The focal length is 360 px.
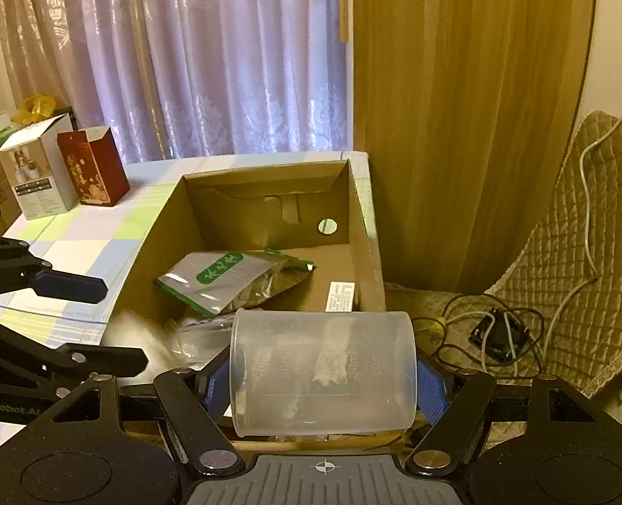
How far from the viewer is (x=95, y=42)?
125.1 cm

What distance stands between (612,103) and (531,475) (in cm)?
76.6

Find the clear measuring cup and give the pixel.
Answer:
(322,373)

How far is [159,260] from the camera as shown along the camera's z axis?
14.14 inches

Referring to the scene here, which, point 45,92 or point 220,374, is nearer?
point 220,374

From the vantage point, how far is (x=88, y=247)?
0.551 metres

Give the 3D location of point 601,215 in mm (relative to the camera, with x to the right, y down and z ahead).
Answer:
(501, -70, 484)

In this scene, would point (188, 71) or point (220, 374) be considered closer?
point (220, 374)

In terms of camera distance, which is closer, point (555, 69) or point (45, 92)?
point (555, 69)

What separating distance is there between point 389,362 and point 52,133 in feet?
2.500

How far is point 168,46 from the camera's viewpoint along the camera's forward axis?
132.0 centimetres

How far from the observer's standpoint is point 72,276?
0.665ft

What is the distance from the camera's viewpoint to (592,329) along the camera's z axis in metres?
0.470

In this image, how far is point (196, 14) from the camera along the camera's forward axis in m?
1.235

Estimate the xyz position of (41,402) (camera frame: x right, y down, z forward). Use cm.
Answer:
(-10.7, 5.7, 10.5)

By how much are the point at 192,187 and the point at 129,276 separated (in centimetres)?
17.8

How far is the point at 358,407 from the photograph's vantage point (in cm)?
11.6

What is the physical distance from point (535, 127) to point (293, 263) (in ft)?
2.031
